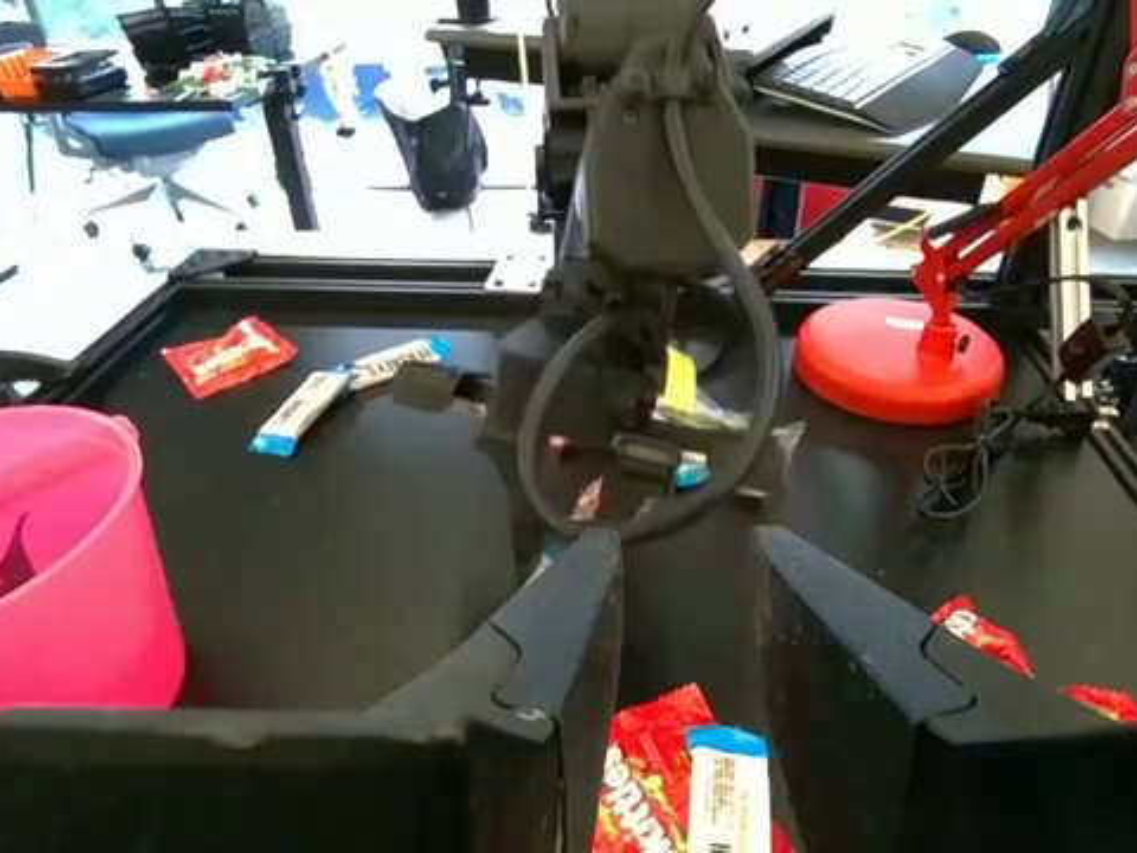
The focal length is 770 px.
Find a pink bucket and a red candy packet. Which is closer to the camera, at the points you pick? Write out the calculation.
Pink bucket: at (31, 640), depth ≈ 26.7 cm
Red candy packet: at (216, 363), depth ≈ 58.2 cm
Depths: 26.7 < 58.2
Answer: pink bucket
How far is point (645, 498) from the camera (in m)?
0.342
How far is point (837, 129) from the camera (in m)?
0.885
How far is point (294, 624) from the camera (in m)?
0.390
